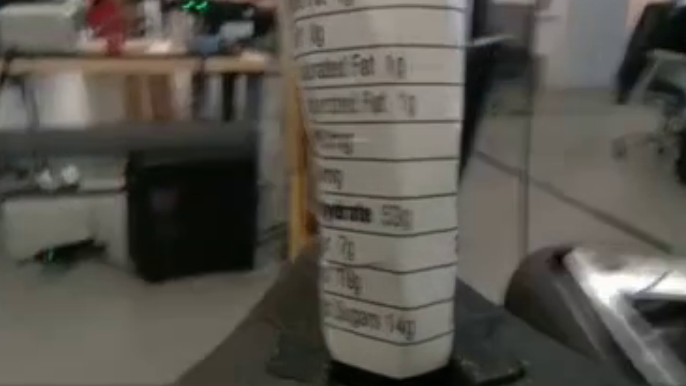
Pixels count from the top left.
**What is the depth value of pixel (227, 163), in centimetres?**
That's 235.7 centimetres.

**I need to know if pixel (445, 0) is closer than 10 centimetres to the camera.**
yes

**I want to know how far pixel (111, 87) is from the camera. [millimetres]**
2813 millimetres from the camera.

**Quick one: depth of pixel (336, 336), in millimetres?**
The depth is 72 millimetres.

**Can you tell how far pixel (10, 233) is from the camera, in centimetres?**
Estimated at 272.7 centimetres.

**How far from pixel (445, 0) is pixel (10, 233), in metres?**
My estimate is 3.094 metres.

